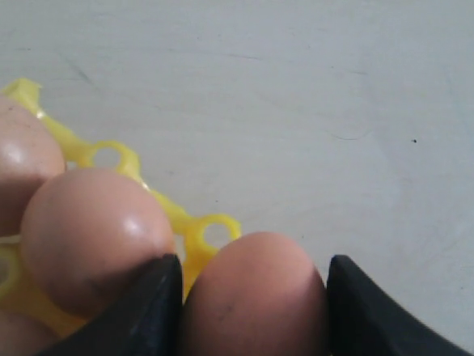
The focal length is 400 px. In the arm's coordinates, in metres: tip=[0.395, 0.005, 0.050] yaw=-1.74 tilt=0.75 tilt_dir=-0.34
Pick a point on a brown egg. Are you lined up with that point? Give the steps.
Brown egg: pixel (251, 316)
Spot straight below the gripper: (255, 282)
Error right in the picture ≈ -0.005 m
Error up in the picture ≈ -0.011 m
Picture right, in the arm's axes = (cos(yaw), sin(yaw)) = (cos(-1.74), sin(-1.74)) = (-0.168, -0.986)
Picture up, in the arm's axes = (-sin(yaw), cos(yaw)) = (0.986, -0.168)
Move = error right × picture right + error up × picture up = -0.005 × (-0.168, -0.986) + (-0.011) × (0.986, -0.168) = (-0.010, 0.007) m
Goal = tip + move = (0.395, 0.005) + (-0.010, 0.007) = (0.385, 0.012) m
Length of the move = √((-0.010)² + 0.007²) = 0.012 m
Lined up (within 0.02 m)? 0.012 < 0.02, so yes
